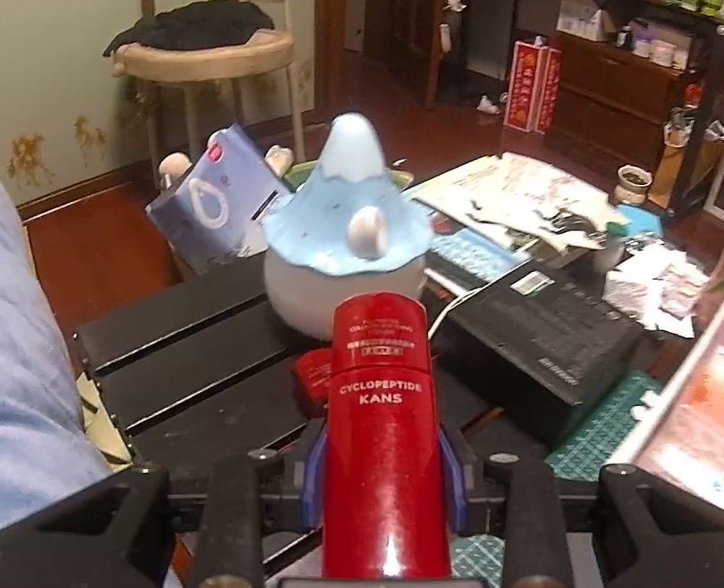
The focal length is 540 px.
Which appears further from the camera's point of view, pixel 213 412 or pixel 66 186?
pixel 66 186

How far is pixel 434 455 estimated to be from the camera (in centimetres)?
12.2

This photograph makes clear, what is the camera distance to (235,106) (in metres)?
1.649

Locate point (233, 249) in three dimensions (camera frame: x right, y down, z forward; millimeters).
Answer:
(-209, -73, 856)

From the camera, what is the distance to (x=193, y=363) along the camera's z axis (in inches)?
13.40

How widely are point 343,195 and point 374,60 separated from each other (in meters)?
2.846

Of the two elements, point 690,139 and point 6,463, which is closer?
point 6,463

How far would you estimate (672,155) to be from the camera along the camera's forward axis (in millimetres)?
1521

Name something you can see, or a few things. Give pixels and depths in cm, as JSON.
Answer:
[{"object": "black case", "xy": [545, 339], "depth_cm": 30.5}, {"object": "red bottle", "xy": [383, 432], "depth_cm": 12.2}, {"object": "black table", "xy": [200, 360], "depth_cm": 34.2}]

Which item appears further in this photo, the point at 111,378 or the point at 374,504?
the point at 111,378

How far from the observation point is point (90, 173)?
151.3 cm

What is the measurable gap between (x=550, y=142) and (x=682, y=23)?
72.2 cm

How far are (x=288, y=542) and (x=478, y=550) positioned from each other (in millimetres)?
95

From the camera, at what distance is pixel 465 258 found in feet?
1.273

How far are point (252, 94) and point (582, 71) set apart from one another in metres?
1.181

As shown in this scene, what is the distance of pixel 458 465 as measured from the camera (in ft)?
0.350

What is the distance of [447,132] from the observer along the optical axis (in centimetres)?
203.2

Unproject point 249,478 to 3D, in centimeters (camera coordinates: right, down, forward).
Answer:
(-2.0, 3.2, 8.9)
